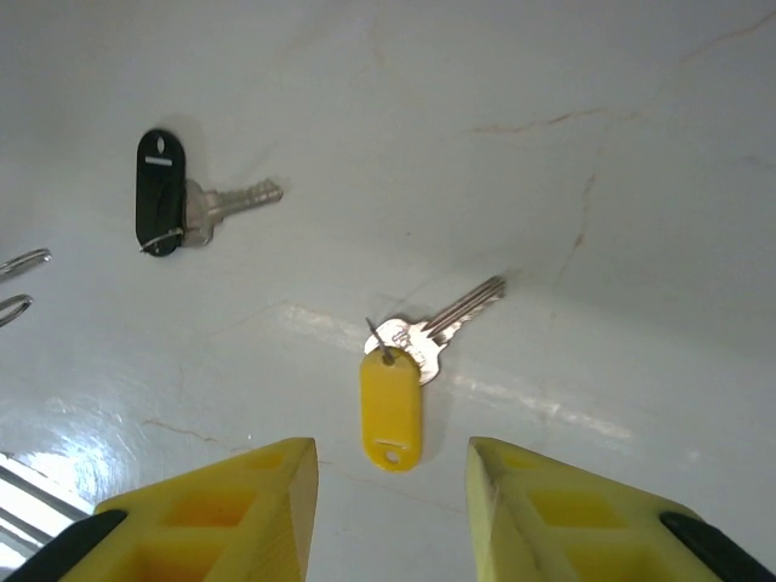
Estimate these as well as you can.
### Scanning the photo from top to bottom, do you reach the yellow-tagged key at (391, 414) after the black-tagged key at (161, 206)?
yes

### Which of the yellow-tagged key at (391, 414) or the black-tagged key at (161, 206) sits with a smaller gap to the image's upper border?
the black-tagged key

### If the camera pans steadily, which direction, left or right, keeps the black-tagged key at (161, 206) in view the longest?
left

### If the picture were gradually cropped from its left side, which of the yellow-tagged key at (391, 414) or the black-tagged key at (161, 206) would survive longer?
the yellow-tagged key

